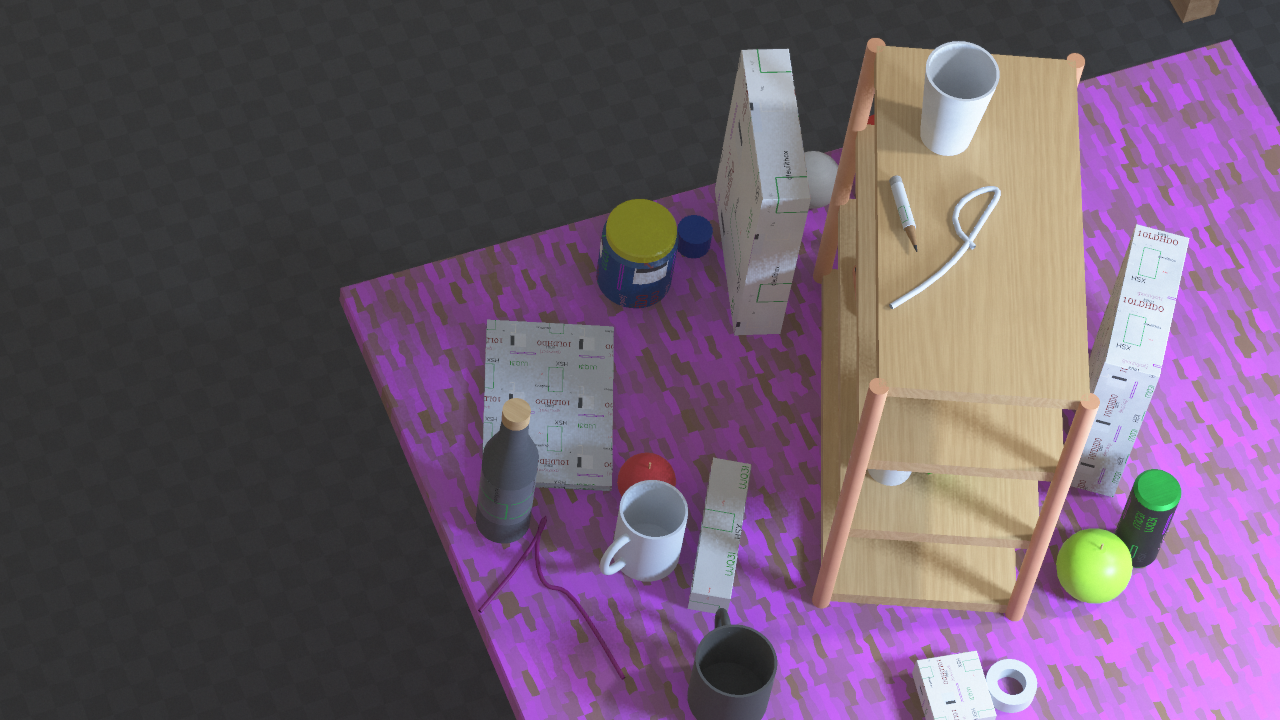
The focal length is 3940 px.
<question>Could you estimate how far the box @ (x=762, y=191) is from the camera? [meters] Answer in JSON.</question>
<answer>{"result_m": 4.27}</answer>
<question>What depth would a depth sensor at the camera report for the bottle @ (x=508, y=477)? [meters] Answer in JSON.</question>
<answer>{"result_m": 4.20}</answer>
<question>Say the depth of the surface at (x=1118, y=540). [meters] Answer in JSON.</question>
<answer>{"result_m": 4.32}</answer>
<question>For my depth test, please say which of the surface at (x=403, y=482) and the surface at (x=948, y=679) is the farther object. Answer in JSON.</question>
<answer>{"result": "surface at (x=403, y=482)"}</answer>
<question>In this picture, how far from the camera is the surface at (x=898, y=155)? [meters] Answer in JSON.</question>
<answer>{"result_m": 4.10}</answer>
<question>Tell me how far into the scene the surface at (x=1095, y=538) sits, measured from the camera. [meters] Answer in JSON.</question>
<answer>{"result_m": 4.31}</answer>
